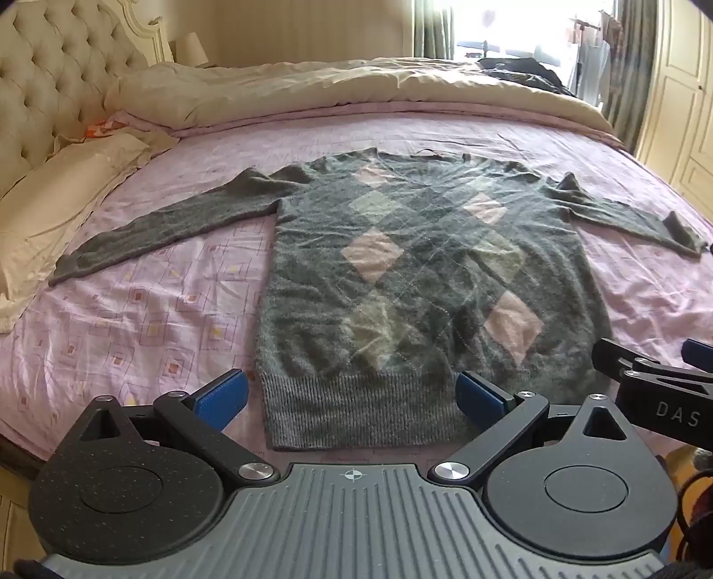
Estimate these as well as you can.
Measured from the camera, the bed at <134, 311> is 30.7cm away.
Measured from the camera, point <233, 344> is 28.1cm away.
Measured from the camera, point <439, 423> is 22.5cm away.
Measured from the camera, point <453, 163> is 51.8cm away.
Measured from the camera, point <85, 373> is 25.6cm away.
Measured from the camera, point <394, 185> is 45.5cm away.
